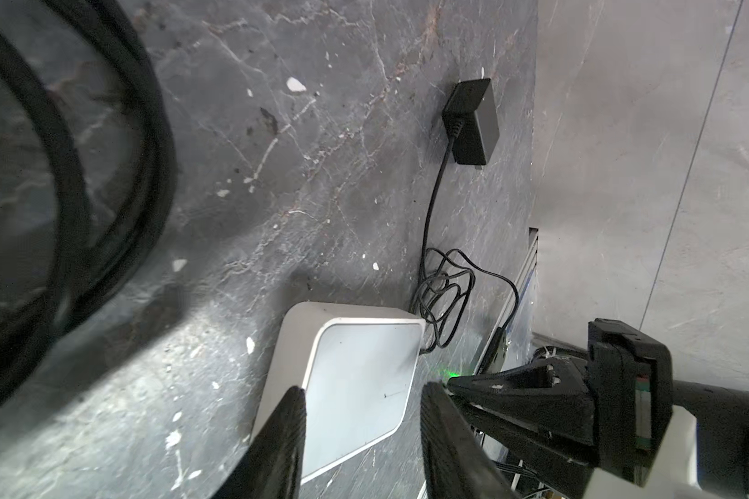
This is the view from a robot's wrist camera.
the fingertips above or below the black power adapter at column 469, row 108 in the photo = below
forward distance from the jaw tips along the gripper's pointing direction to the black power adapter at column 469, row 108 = 16 cm
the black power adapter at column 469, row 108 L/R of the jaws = right
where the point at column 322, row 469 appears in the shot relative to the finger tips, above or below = below
